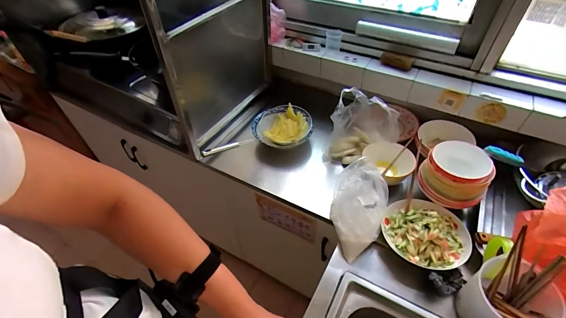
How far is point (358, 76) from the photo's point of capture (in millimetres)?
987

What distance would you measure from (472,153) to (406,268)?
33.0 centimetres

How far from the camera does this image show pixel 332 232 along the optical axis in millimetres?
818

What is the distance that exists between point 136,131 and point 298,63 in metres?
0.643

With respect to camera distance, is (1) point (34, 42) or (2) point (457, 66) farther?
(1) point (34, 42)

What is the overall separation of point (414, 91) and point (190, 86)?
2.752 ft

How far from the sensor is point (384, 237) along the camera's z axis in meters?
0.726

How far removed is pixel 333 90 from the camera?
3.733 ft

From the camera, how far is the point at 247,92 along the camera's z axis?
1.203 metres

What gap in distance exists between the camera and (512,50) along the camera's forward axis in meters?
0.901

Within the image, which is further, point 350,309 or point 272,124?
point 272,124

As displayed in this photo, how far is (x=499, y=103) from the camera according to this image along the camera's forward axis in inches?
32.20

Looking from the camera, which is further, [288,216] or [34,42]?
[34,42]

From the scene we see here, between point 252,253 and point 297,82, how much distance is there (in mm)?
711

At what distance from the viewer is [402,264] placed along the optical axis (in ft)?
2.377

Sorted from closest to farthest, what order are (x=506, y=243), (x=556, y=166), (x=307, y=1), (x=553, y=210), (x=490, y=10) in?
(x=553, y=210), (x=506, y=243), (x=490, y=10), (x=556, y=166), (x=307, y=1)

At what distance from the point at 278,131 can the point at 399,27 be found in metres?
0.517

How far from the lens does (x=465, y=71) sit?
87.8cm

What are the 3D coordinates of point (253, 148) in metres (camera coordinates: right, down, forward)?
(-0.096, -0.035, 0.933)

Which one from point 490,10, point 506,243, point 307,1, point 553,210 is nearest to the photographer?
point 553,210

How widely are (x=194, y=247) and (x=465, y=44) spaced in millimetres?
936

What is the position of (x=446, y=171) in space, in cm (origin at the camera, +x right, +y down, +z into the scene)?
(40.3, 3.1, 71.0)

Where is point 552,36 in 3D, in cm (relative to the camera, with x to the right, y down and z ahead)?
(80.0, -36.4, 85.4)
